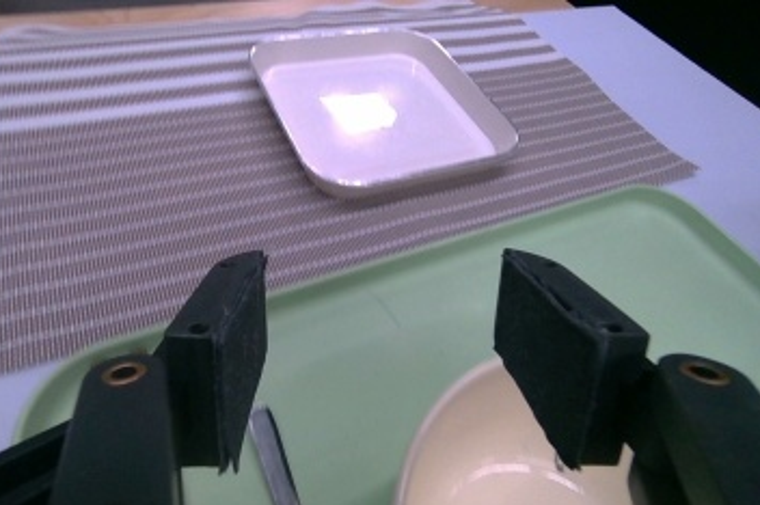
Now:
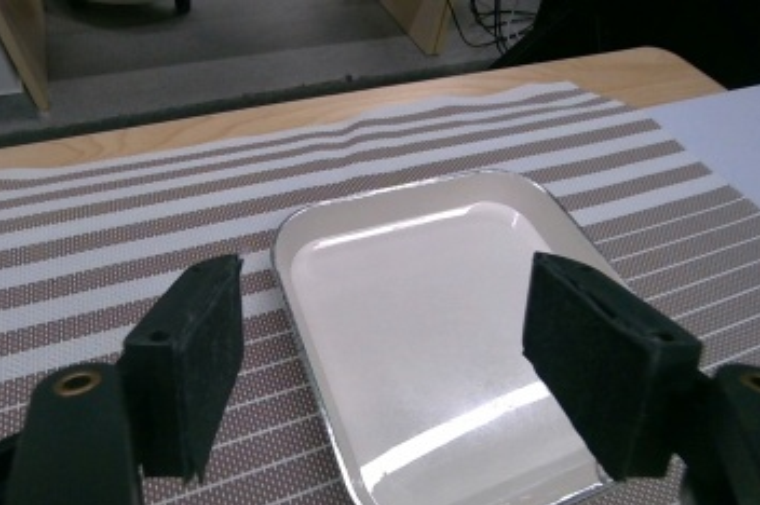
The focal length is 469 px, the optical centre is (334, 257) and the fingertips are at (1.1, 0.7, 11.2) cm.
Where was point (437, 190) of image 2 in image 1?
[363, 41]
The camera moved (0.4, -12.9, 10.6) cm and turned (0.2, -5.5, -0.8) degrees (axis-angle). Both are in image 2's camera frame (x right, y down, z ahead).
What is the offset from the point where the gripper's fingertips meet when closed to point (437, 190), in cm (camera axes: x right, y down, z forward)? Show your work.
Match in image 1: (363, 41)
Lens distortion: small
Corrected for the turn = (363, 41) rotated by (-0.2, 5.5, 0.8) degrees = (412, 41)
Disparity in y = 41 - 190 = -149 px
Pixels from centre = 41 - 257 = -216 px
Depth = (focal length · move down - pixels from centre · move ahead) / disparity = (469 · (-12.9) - (-216) · 10.6) / (-149) = (-6050.1 - (-2289.6)) / (-149) = -3760.5 / (-149) = 25.2 cm
Right of the camera = (x - centre x) · depth / focal length = (437 - 334) · 25.2 / 469 = 5.5 cm
Down from the camera = (y - centre y) · depth / focal length = (190 - 257) · 25.2 / 469 = -3.6 cm
From the fingertips = (right, down, depth) - fingertips = (5.5, -3.6, 25.2) - (1.1, 0.7, 11.2) = (4.4, -4.3, 14.0) cm
Between the fingers? no
